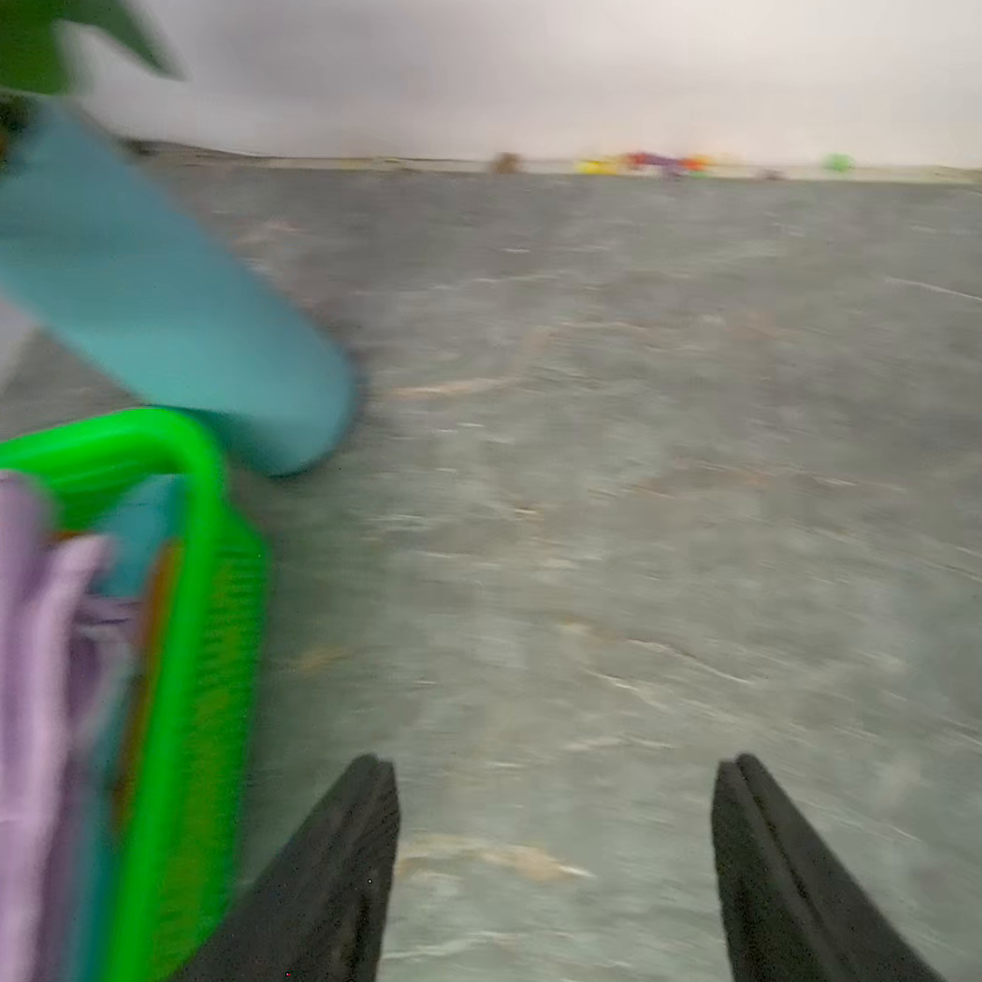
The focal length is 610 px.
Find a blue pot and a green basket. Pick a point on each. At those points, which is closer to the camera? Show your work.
Blue pot: pixel (76, 234), depth ≈ 26.1 cm
Green basket: pixel (88, 457), depth ≈ 34.3 cm
Depths: 26.1 < 34.3
Answer: blue pot
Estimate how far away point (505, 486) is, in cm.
37.2
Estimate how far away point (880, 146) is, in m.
0.385
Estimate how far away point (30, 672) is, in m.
0.229
